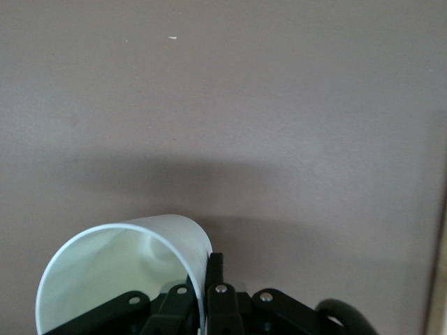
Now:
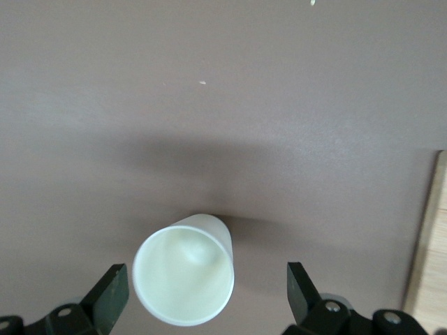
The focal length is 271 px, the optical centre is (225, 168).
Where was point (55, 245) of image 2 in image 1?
out of view
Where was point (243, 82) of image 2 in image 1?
[221, 35]
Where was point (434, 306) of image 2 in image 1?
out of view
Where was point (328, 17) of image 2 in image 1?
out of view
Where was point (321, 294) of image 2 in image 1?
on the gripper
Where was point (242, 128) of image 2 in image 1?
[220, 89]
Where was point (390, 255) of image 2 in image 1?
[407, 241]
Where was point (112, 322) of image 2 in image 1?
on the gripper
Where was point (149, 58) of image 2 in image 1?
[107, 10]
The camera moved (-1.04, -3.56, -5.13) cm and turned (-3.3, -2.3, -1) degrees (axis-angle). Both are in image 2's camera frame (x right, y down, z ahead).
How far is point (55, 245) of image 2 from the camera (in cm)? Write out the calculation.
Match in image 1: out of view, so can't triangulate
Depth by eye ≈ 29.6 cm
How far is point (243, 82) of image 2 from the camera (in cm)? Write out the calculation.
Match in image 1: (221, 35)
Lens distortion: small
With the camera's turn undone = (221, 35) rotated by (3.3, 2.3, 1) degrees = (234, 15)
Shift in y = 15 − 82 = -67 px
Pixels from centre = 15 − 168 = -153 px
Depth = (focal length × move down − pixels from centre × move ahead) ÷ shift = (271 × (-3.56) − (-153) × (-5.13)) ÷ (-67) = (-964.76 − 784.89) ÷ (-67) = -1749.65 ÷ (-67) = 26.1 cm
